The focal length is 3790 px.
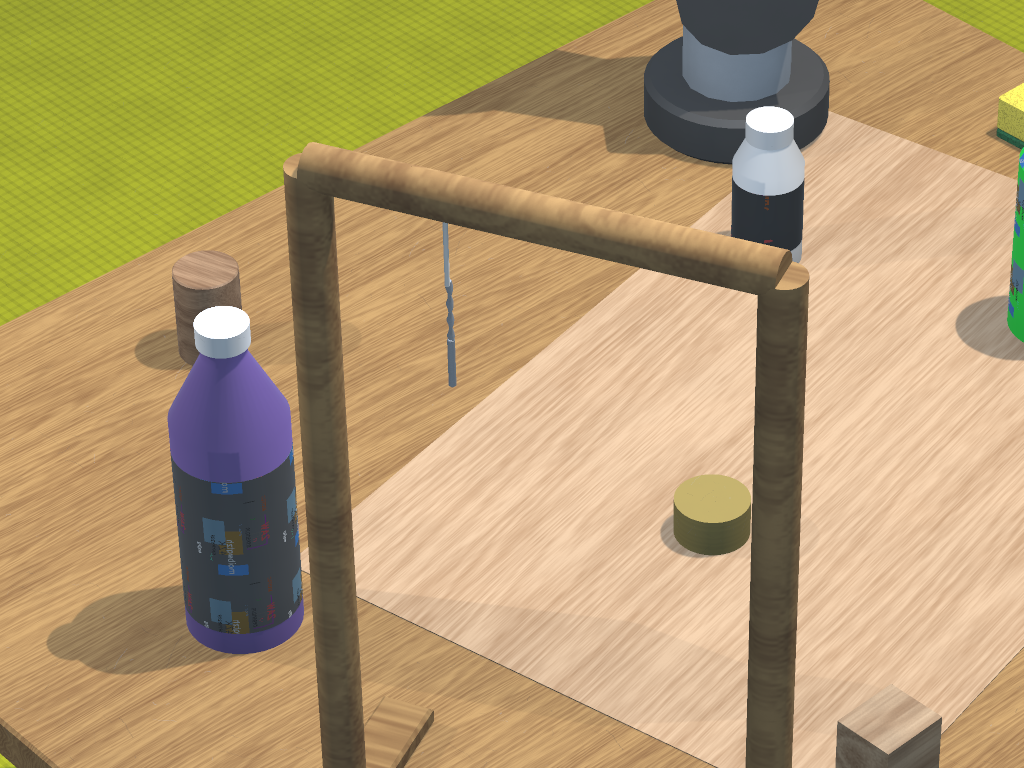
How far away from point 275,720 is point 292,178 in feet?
1.387

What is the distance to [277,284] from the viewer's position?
2.407 metres

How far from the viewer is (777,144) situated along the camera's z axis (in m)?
2.353

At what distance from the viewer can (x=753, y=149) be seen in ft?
7.744

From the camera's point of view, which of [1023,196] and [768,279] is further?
[1023,196]

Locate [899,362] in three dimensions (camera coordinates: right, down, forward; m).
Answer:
(0.238, -0.013, 2.328)

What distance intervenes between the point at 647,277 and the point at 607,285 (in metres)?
0.026

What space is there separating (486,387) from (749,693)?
0.514 metres

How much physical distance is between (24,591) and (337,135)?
2.020m

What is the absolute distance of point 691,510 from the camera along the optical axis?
2.179m

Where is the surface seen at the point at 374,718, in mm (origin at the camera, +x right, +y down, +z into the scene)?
(-75, 182, 2063)

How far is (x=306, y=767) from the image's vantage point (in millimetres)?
2050

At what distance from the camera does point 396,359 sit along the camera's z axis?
2342mm

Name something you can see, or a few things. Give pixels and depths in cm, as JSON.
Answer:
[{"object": "cap", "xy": [712, 514], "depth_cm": 217.6}]

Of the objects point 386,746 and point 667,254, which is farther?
point 386,746

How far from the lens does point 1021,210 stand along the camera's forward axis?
2.285 metres

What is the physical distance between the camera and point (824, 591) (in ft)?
7.079

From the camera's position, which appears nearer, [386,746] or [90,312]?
[386,746]
